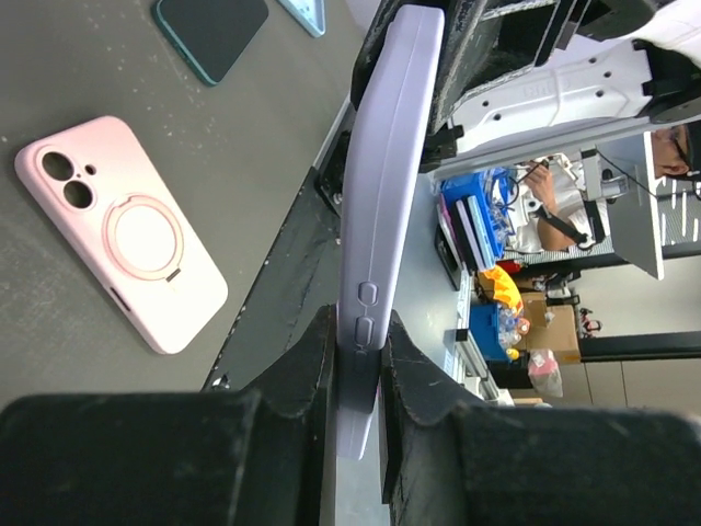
* **the phone at (91, 175) span:** 5.8 in
* **camera range to the phone at (91, 175):** 9.8 in
